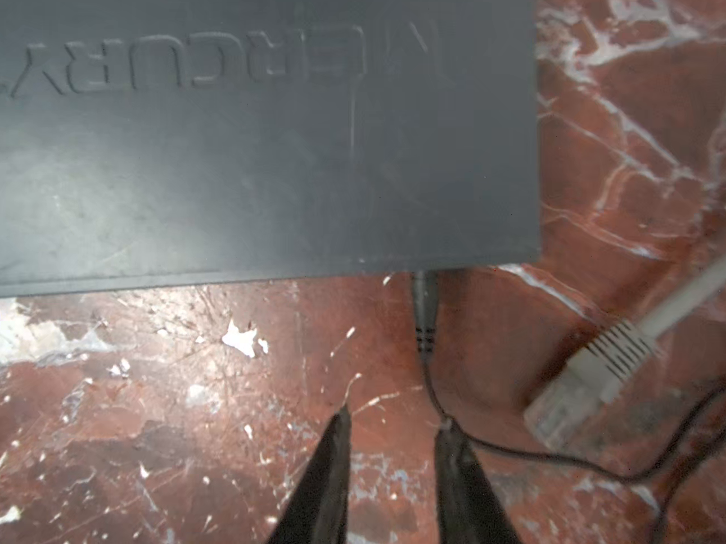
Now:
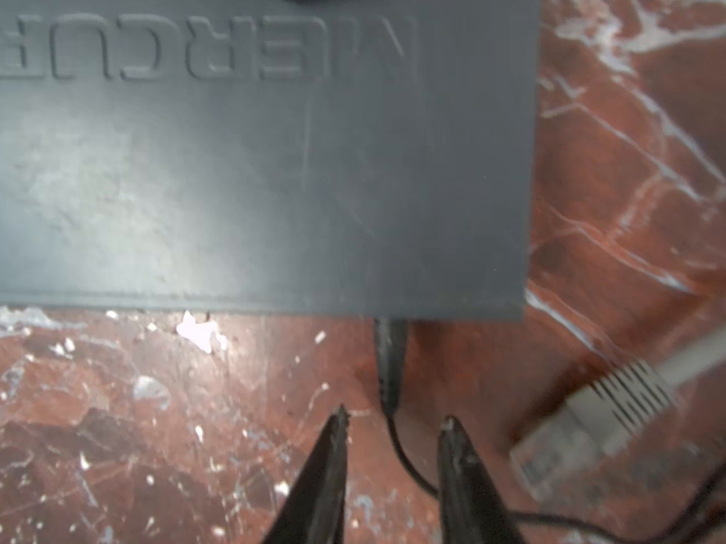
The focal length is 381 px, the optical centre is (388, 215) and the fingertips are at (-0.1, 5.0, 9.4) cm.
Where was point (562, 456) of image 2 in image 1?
[567, 409]
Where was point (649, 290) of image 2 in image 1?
[626, 261]
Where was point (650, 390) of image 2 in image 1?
[635, 343]
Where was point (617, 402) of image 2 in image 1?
[608, 357]
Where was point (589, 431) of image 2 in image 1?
[588, 385]
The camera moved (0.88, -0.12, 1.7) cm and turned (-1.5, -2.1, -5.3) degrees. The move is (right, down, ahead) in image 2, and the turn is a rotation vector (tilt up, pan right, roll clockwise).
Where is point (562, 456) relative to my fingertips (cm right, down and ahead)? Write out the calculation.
Match in image 1: (567, 409)
Lens distortion: small
Corrected for the turn = (567, 409) rotated by (1.5, 2.1, 5.3) degrees = (563, 416)
Shift in y = 416 - 456 = -40 px
Pixels from centre = 416 - 215 = 201 px
Depth = (focal length · move down - pixels from centre · move ahead) / shift = (381 · (-0.12) - 201 · 1.7) / (-40) = (-45.72 - 341.7) / (-40) = -387.42 / (-40) = 9.7 cm
Right of the camera ≈ 4.4 cm
Down from the camera ≈ 5.7 cm
From the fingertips = (right, down, depth) - fingertips = (4.4, 5.7, 9.7) - (-0.1, 5.0, 9.4) = (4.5, 0.7, 0.3) cm
Would the fingertips close on that exact spot? maybe
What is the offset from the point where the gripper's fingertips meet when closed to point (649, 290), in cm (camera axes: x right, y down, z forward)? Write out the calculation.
Match in image 1: (626, 261)
Lens distortion: small
Corrected for the turn = (626, 261) rotated by (1.5, 2.1, 5.3) degrees = (640, 275)
Shift in y = 275 - 290 = -15 px
Pixels from centre = 275 - 215 = 60 px
Depth = (focal length · move down - pixels from centre · move ahead) / shift = (381 · (-0.12) - 60 · 1.7) / (-15) = (-45.72 - 102) / (-15) = -147.72 / (-15) = 9.8 cm
Right of the camera = (x - centre x) · depth / focal length = (649 - 388) · 9.8 / 381 = 6.7 cm
Down from the camera = (y - centre y) · depth / focal length = (290 - 215) · 9.8 / 381 = 1.9 cm
From the fingertips = (right, down, depth) - fingertips = (6.7, 1.9, 9.8) - (-0.1, 5.0, 9.4) = (6.8, -3.1, 0.4) cm
Would the fingertips close on that exact spot? no
